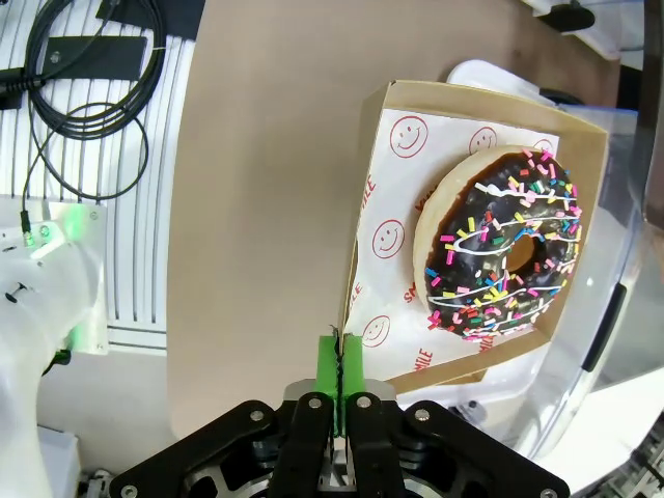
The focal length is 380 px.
Not the pixel distance, the real one: how far is the point at (x=133, y=257) from the point at (x=242, y=55)? Measure in centimetres. Round it. Answer: Around 33 centimeters.
Could you estimate how far the point at (x=133, y=257) is from the camera? Measure in centimetres. Round it. Answer: Around 49 centimeters.
Tell me how far into the scene the point at (x=493, y=37) sits, measured from the camera. Measure in centimetres. Round it. Answer: Around 36 centimeters.
How far into the scene is the point at (x=154, y=162), counting from the camera? Measure in centimetres. Round it. Answer: Around 45 centimeters.
Now find how far the point at (x=493, y=37) is from the point at (x=430, y=15). Measure in centimetres. Round it. Answer: Around 9 centimeters.
Find the distance between the point at (x=242, y=55) and the camera. Measure in centimetres. Round it. Answer: Around 31 centimeters.
In three-dimensional space, how far apart are the point at (x=530, y=21) and the point at (x=154, y=162)? Measure in centimetres. Round it. Answer: Around 53 centimeters.
Give the depth of the point at (x=246, y=98) relative to the camera. Measure in centimetres. Round it. Answer: Around 33 centimeters.
